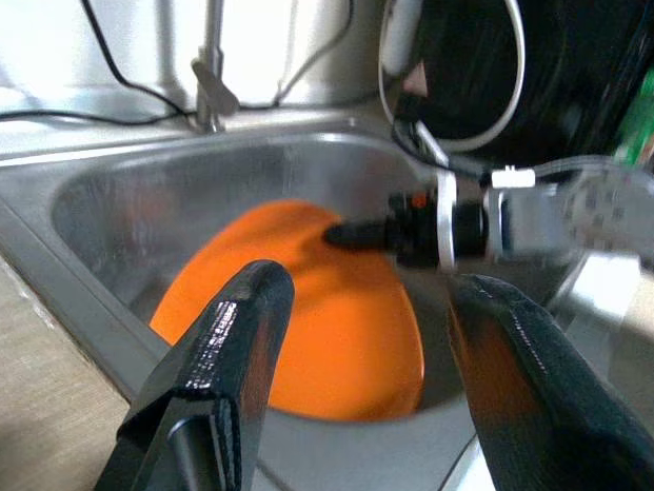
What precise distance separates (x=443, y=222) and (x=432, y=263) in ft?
0.118

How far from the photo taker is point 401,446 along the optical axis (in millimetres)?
190

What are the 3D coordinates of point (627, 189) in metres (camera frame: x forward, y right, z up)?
(0.271, 0.194, 0.036)

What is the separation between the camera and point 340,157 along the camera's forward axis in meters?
0.624

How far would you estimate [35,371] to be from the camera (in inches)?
7.30

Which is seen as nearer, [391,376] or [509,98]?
[391,376]

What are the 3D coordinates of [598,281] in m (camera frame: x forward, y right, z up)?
(0.358, 0.233, -0.031)

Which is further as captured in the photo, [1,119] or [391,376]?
[1,119]

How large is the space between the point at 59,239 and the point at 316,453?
0.735 ft

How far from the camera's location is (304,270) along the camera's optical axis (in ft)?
1.254

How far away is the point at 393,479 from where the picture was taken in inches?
6.86

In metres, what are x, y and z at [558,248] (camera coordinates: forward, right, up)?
(0.301, 0.166, -0.002)

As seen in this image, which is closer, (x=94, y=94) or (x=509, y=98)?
(x=94, y=94)

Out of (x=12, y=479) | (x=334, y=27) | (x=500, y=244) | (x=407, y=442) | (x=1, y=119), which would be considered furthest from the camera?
(x=334, y=27)

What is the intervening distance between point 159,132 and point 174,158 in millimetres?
59

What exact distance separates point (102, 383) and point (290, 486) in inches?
3.62

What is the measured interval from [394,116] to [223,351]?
67.1 cm

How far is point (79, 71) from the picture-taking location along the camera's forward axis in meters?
0.442

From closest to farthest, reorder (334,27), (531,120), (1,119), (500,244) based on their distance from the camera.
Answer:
(500,244) → (1,119) → (531,120) → (334,27)

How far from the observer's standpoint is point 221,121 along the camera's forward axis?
1.658 ft

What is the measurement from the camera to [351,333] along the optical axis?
13.42 inches

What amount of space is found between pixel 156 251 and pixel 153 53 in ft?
0.759

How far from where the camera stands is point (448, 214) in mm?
321
